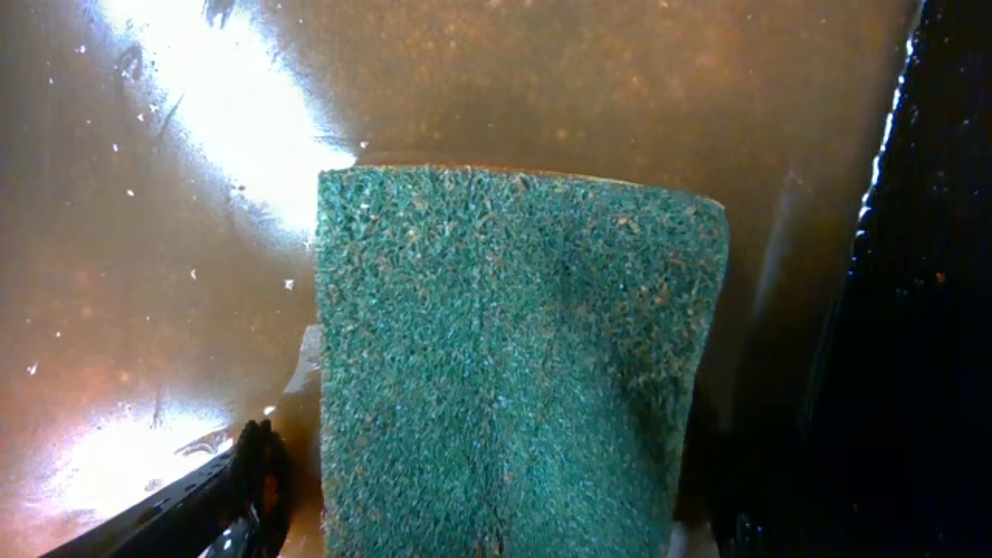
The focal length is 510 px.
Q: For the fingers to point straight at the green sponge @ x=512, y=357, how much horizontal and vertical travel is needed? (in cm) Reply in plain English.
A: Move 0.3 centimeters right and 2.8 centimeters up.
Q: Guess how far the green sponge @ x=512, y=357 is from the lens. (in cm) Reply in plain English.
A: I'd say 7.7 centimeters.
